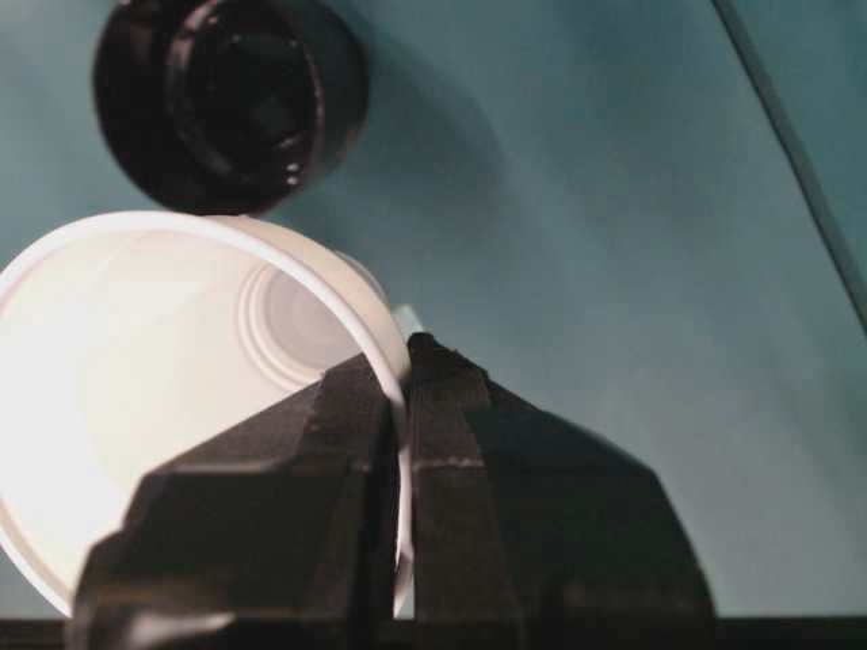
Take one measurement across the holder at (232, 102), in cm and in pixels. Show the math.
Real size ≈ 8.9 cm
Edge pixels: (95, 107), (367, 107)
Size in pixels = 367 - 95 = 272 px
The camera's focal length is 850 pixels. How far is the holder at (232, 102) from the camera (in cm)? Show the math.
Depth = focal length · real size / size in pixels = 850 · 8.9 / 272 = 27.8 cm
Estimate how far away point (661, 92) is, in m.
0.29
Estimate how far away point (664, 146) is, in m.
0.30
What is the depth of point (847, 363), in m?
0.32
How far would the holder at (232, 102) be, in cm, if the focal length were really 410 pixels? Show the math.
Depth = focal length · real size / size in pixels = 410 · 8.9 / 272 = 13.4 cm
